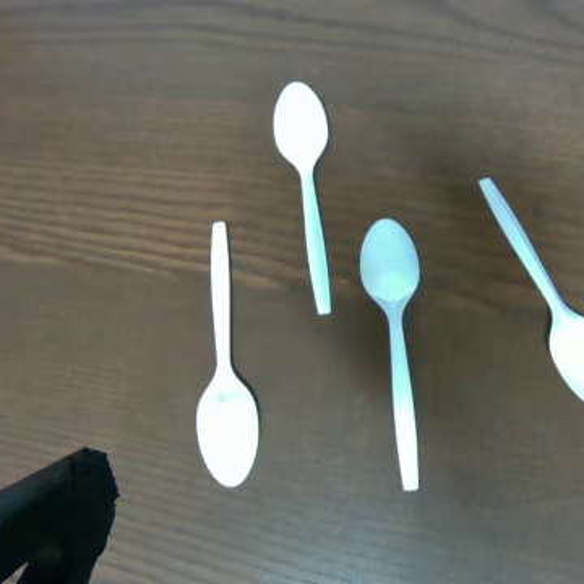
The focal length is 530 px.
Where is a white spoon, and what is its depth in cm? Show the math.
Position in the image: (226, 414)
Edges: (227, 242), (227, 485)
Span in pixels = 485 - 242 = 243 px
Physical span: about 15.5 cm
Distance = focal length * physical span / span in pixels = 530 * 15.5 / 243 = 33.8 cm
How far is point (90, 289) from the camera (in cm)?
35.5
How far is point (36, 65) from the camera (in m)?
0.43
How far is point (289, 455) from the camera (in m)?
0.31
